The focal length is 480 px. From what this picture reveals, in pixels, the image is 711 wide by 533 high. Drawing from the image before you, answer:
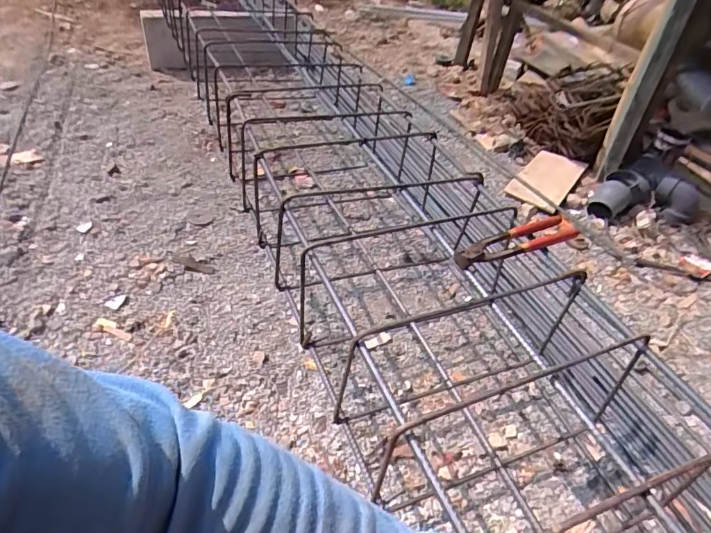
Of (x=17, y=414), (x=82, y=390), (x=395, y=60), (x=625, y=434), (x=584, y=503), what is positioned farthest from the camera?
(x=395, y=60)

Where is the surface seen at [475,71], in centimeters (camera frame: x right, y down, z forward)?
(57.6, -93.1, 230.0)

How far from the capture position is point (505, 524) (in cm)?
76.8

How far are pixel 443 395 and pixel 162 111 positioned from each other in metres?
1.33

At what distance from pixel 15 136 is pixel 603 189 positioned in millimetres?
1783

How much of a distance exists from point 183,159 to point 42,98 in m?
0.59

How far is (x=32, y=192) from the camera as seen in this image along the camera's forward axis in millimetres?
1239

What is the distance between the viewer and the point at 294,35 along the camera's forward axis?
4.503 ft

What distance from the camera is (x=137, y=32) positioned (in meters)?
1.91

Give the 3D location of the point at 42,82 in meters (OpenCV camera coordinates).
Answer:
(-1.093, -0.641, 1.679)

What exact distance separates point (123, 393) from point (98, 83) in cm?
180.4

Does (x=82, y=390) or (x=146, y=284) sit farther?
(x=146, y=284)

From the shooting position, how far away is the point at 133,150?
1434 mm

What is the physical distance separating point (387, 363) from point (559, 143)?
3.861 feet

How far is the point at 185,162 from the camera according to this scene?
140.3 cm

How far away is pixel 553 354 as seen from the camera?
1.05 metres

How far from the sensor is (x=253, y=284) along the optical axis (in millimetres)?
1109

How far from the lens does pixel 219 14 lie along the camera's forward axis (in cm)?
179.1

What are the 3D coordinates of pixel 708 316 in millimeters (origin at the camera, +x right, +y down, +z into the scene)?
(891, 127, 1215)

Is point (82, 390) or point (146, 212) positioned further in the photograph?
point (146, 212)

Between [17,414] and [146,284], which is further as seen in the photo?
[146,284]

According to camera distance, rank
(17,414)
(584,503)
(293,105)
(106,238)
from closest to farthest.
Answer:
(17,414), (584,503), (106,238), (293,105)

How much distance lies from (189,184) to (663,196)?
4.821ft
